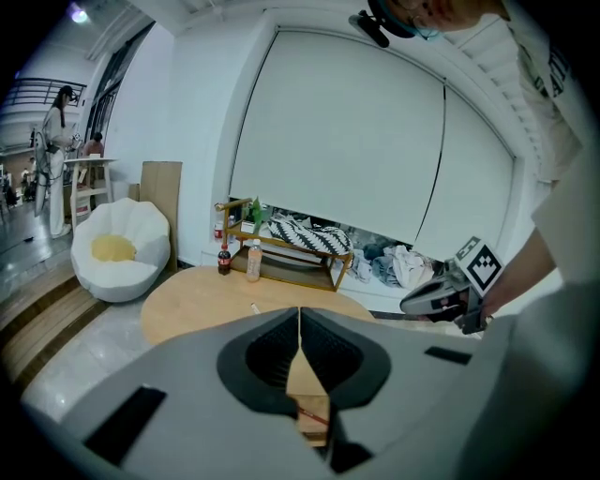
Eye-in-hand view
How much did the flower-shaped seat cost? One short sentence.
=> The photo doesn't show what the seat cost, so I can't tell.
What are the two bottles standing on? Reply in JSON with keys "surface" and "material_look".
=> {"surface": "table", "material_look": "light wood"}
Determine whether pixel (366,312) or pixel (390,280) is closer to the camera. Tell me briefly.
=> Pixel (366,312) is nearer.
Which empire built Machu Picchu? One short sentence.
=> Machu Picchu was built by the Inca Empire.
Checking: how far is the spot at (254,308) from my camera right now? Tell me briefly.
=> 52.2 cm.
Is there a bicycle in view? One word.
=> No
